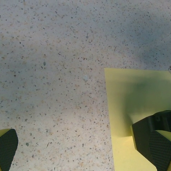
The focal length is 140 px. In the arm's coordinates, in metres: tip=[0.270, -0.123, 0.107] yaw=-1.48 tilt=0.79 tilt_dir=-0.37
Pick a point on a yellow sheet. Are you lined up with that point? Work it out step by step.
Yellow sheet: at (145, 89)
Spot straight below the gripper: (52, 126)
Offset right in the image ≈ 0.167 m
Offset up in the image ≈ 0.061 m
Image right, in the arm's axes = (cos(yaw), sin(yaw)) = (cos(-1.48), sin(-1.48)) = (0.091, -0.996)
Image up, in the arm's axes = (-sin(yaw), cos(yaw)) = (0.996, 0.091)
Move = offset right × image right + offset up × image up = 0.167 × (0.091, -0.996) + 0.061 × (0.996, 0.091) = (0.076, -0.161) m
New position = tip + move = (0.270, -0.123) + (0.076, -0.161) = (0.346, -0.284) m
Distance to move = √(0.076² + (-0.161)²) = 0.178 m
Lined up (within 0.02 m)? 0.178 ≥ 0.02, so no
